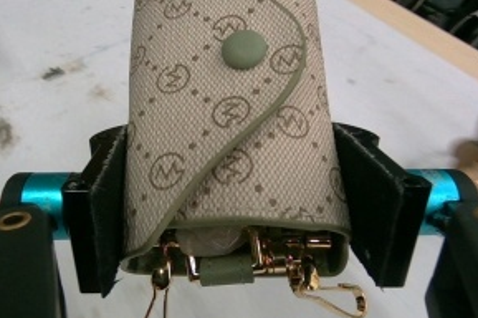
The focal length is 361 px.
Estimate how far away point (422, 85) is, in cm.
28.7
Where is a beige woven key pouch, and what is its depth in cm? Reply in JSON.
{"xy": [232, 113], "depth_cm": 8.5}
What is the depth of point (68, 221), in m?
0.076
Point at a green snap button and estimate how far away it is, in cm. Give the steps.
Position in the image: (243, 50)
Opposite edges: (222, 50), (267, 50)
Span in the image = 267 − 222 = 45 px
True span ≈ 1.1 cm
Distance from the camera = focal length × true span / span in the image = 361 × 1.1 / 45 = 8.8 cm
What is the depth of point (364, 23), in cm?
33.3
